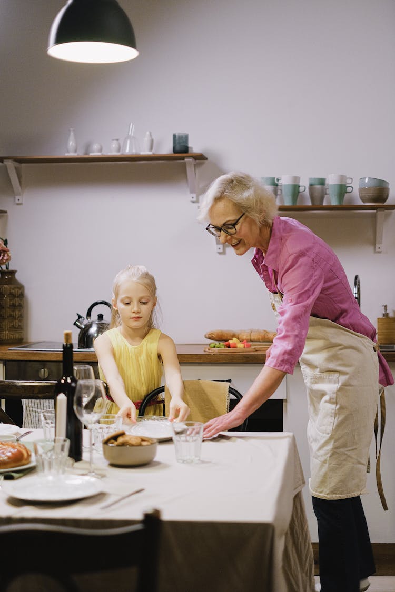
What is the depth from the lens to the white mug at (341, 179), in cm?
324.8
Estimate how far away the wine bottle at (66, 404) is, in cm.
159.5
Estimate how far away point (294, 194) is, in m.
3.271
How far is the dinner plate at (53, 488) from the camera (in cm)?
130.7
